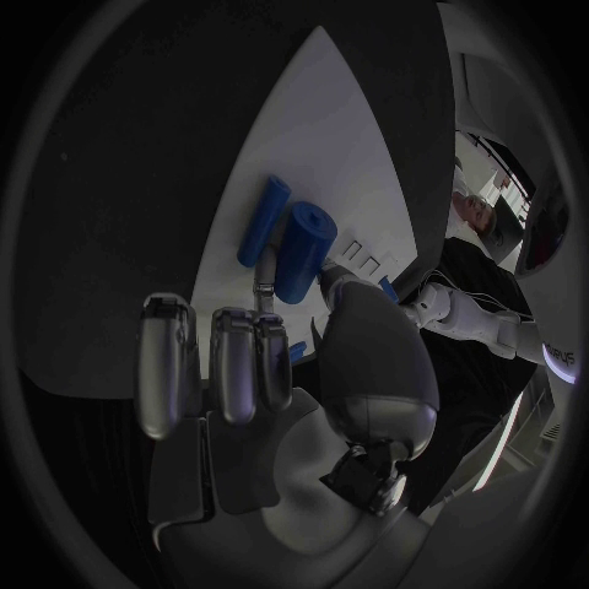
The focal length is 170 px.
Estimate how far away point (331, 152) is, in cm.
9.2
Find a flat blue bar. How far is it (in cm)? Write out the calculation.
Location: (260, 220)
Endpoints: (252, 218), (273, 227)
Span in pixels = √((273 − 252)² + (227 − 218)²) = 23 px
Actual span ≈ 1.4 cm
Distance = focal length × actual span ÷ span in pixels = 170 × 1.4 ÷ 23 = 10.3 cm
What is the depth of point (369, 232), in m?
0.172
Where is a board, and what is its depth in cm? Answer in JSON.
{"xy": [331, 136], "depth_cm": 8.4}
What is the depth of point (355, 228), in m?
0.156
